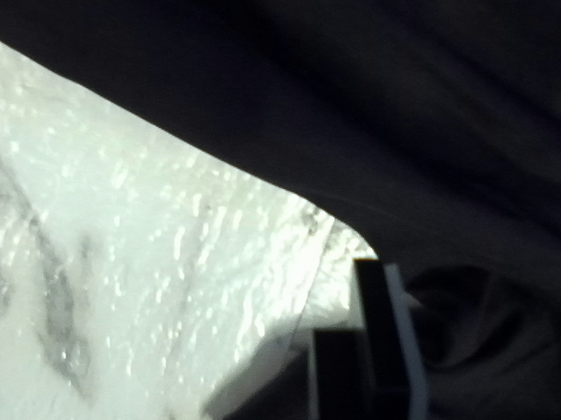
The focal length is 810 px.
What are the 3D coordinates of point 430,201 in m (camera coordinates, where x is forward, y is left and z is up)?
(0.198, -0.036, 0.002)

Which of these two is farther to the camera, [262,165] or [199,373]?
[199,373]

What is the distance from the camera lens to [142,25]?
0.600 ft

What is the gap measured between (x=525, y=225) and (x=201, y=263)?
85 mm

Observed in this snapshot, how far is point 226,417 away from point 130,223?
0.067 m

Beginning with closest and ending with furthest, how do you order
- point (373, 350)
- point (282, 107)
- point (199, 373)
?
point (373, 350) < point (282, 107) < point (199, 373)

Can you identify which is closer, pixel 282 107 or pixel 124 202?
pixel 282 107

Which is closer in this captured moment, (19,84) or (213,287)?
(19,84)

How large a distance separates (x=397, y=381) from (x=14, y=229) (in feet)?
0.444

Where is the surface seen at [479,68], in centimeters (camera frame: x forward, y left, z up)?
(20.4, -4.9, 3.4)

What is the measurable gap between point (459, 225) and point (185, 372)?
0.089m

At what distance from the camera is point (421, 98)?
20.2cm

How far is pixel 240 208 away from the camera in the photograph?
0.705ft

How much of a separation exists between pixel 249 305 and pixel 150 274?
2.9 cm

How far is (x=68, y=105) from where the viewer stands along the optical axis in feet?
0.659

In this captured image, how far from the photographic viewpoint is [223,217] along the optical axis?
215 mm

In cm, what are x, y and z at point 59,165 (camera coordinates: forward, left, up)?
(20.6, 5.5, 1.1)

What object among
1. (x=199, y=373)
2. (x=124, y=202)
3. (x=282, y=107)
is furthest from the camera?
(x=199, y=373)

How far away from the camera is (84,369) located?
0.752 feet

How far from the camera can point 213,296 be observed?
0.735ft

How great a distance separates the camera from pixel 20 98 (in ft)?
0.654

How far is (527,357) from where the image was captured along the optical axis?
0.231 meters

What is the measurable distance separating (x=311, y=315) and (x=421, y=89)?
0.070 m
